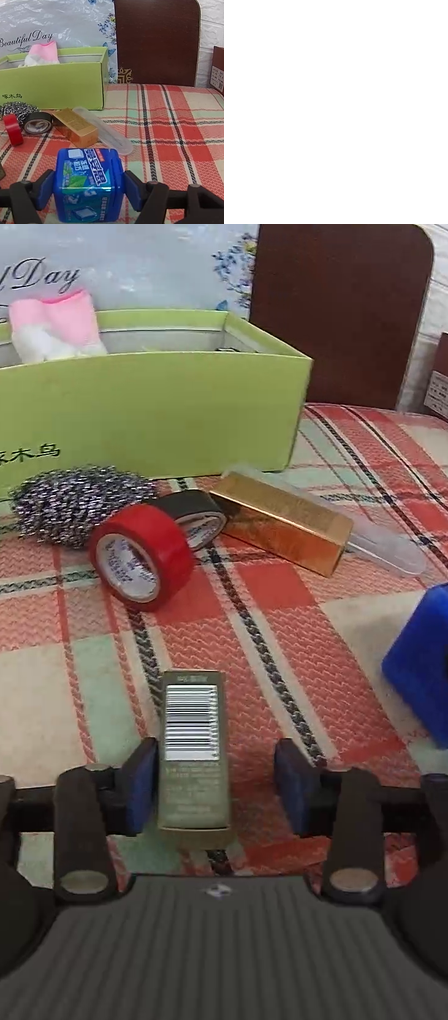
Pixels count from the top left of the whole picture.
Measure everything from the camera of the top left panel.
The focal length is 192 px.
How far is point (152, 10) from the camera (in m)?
0.366
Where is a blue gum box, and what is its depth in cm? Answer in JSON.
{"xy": [89, 184], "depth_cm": 11.7}
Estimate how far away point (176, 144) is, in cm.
25.5
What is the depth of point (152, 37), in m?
0.399
